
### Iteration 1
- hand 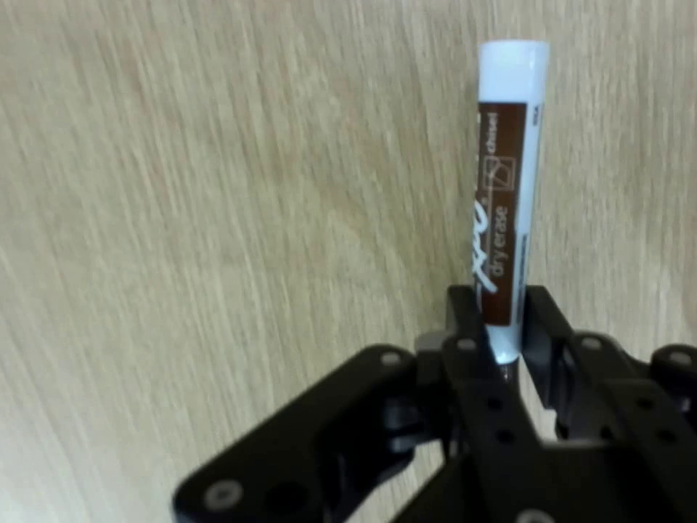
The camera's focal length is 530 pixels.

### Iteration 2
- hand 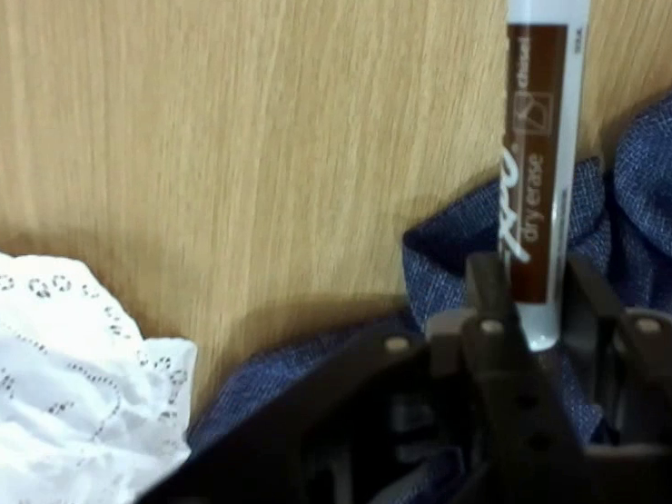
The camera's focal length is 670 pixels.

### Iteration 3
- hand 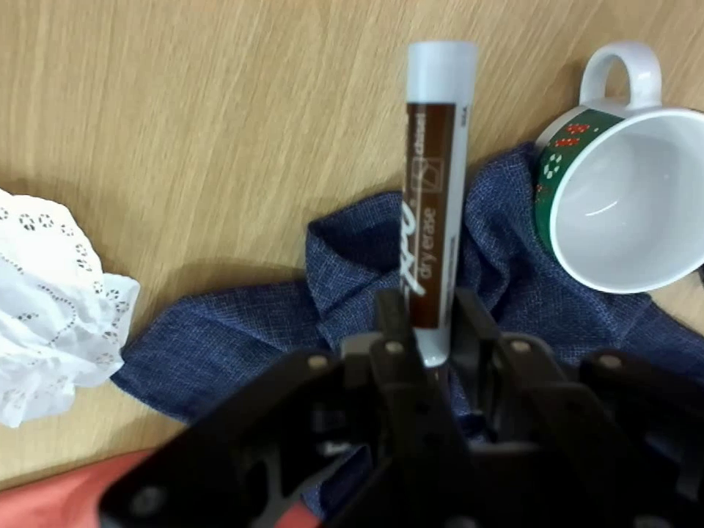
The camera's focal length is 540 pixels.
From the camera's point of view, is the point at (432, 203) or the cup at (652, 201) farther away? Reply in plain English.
Of the cup at (652, 201) and the point at (432, 203), the camera is farther from the cup at (652, 201).
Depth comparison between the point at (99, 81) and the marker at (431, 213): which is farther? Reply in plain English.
In this photo, of the point at (99, 81) and the marker at (431, 213), the more distant one is the point at (99, 81).
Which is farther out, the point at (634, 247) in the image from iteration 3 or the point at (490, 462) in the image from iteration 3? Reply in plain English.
Of the point at (634, 247) in the image from iteration 3 and the point at (490, 462) in the image from iteration 3, the one sitting further away is the point at (634, 247) in the image from iteration 3.
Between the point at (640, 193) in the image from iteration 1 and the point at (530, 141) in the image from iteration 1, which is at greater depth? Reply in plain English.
Depth comparison of the point at (640, 193) in the image from iteration 1 and the point at (530, 141) in the image from iteration 1: the farther is the point at (640, 193) in the image from iteration 1.
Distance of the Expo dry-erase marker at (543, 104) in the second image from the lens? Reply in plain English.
The camera depth at the Expo dry-erase marker at (543, 104) in the second image is 133 millimeters.
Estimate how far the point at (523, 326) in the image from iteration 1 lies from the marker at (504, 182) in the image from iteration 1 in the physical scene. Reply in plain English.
The 3D distance between the marker at (504, 182) in the image from iteration 1 and the point at (523, 326) in the image from iteration 1 comes to 44 millimeters.
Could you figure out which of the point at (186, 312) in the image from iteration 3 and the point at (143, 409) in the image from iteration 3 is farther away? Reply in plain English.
Of the point at (186, 312) in the image from iteration 3 and the point at (143, 409) in the image from iteration 3, the more distant from the viewpoint is the point at (143, 409) in the image from iteration 3.
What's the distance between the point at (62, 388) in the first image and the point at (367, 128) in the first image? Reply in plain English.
The straight-line distance between the point at (62, 388) in the first image and the point at (367, 128) in the first image is 146 millimeters.
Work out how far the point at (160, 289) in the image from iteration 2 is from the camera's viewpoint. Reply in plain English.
The camera depth at the point at (160, 289) in the image from iteration 2 is 403 millimeters.
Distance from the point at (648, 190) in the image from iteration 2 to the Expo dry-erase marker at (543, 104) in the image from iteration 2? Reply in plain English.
Between the Expo dry-erase marker at (543, 104) in the image from iteration 2 and the point at (648, 190) in the image from iteration 2, the distance is 233 millimeters.
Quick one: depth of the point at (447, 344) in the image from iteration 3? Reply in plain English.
The camera is separated from the point at (447, 344) in the image from iteration 3 by 158 millimeters.
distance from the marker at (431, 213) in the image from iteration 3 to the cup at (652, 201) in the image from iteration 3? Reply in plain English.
The Euclidean distance from the marker at (431, 213) in the image from iteration 3 to the cup at (652, 201) in the image from iteration 3 measures 317 millimeters.
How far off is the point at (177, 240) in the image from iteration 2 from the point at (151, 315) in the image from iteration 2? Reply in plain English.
The estimated distance from the point at (177, 240) in the image from iteration 2 to the point at (151, 315) in the image from iteration 2 is 54 millimeters.
